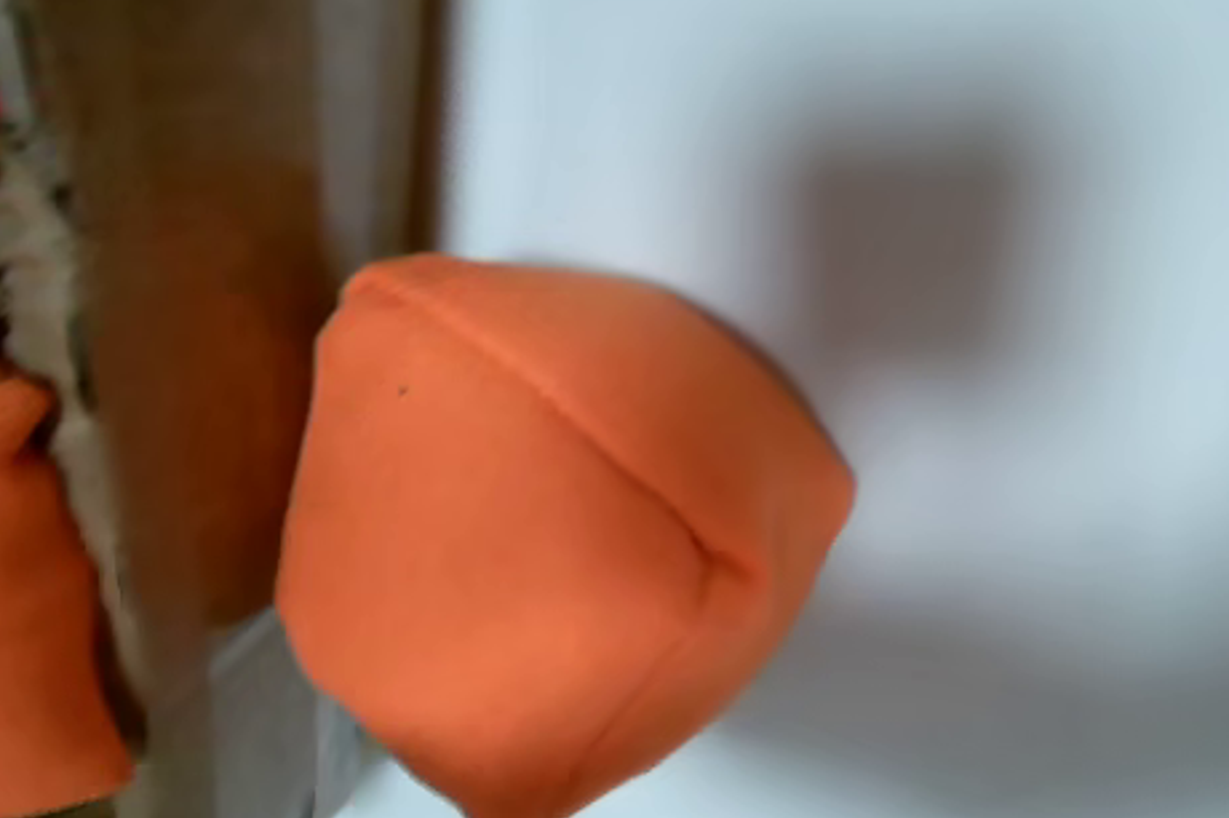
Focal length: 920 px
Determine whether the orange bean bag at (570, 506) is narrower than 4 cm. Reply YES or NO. NO
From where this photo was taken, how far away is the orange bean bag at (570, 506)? Close to 8.5 cm.
